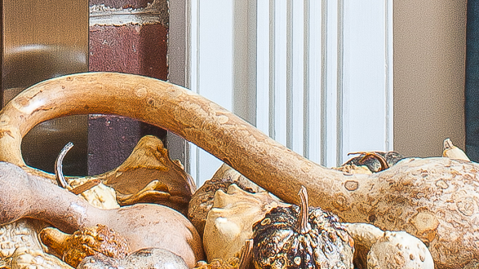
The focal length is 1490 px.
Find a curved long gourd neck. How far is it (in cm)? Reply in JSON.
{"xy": [170, 118], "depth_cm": 125.8}
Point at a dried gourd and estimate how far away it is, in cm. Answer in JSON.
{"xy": [357, 195], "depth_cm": 116.9}
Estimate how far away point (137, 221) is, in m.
1.139
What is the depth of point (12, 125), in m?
1.233
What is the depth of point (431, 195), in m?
1.119
